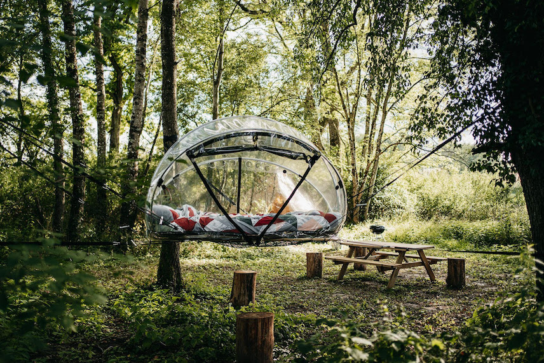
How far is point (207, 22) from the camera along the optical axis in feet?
35.4

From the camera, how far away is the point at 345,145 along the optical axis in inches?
592

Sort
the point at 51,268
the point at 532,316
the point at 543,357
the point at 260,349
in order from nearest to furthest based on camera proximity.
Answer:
the point at 51,268 < the point at 543,357 < the point at 532,316 < the point at 260,349

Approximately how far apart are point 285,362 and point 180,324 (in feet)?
5.11

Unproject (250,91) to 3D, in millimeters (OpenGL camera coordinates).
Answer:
(-629, 2666, -11953)

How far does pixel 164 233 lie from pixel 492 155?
144 inches

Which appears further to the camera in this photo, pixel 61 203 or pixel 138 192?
pixel 61 203

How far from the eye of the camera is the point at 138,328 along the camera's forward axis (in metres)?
3.56

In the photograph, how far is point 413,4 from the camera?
17.4ft

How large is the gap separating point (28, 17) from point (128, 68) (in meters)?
14.2

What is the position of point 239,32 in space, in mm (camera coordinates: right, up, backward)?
(-952, 4430, -12000)

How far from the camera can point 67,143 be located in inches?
387

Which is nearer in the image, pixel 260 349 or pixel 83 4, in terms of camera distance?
pixel 83 4

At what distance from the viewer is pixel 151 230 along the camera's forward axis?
15.1 feet

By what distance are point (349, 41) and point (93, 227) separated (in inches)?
256

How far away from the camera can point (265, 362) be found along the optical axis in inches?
133

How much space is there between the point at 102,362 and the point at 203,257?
5.70m

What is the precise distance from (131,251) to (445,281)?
5.94 m

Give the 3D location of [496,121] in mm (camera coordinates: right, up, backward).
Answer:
(2269, 603, -4086)

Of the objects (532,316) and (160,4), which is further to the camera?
(160,4)

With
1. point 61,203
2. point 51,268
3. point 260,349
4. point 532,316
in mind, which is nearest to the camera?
point 51,268

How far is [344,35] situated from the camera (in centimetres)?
552

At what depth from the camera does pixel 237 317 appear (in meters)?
3.45
